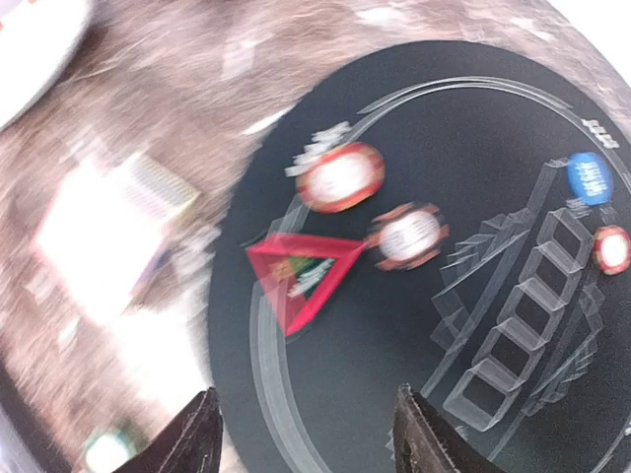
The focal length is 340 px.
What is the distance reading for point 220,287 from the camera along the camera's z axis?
0.217 m

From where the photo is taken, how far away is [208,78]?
247mm

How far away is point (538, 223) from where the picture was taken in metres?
0.223

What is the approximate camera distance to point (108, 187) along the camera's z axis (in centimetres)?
19.4

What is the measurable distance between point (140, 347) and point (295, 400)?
0.115 metres

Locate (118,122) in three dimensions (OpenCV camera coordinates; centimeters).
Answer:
(-15.7, -9.6, 24.2)

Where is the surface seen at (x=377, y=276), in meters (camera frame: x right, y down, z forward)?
(0.046, 0.026, 0.218)

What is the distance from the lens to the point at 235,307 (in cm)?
21.5

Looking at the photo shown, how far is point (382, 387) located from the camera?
0.205 m

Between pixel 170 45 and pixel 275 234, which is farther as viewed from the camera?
pixel 170 45

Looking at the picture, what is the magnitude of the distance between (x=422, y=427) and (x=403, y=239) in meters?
0.158

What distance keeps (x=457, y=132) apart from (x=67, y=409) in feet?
1.258

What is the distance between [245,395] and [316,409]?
0.048 metres

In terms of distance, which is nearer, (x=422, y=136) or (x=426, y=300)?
(x=426, y=300)

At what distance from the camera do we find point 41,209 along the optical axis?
23.0 cm

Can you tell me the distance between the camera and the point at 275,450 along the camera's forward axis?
198mm

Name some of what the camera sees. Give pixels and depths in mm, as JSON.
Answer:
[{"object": "red triangle", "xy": [301, 271], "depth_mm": 210}]
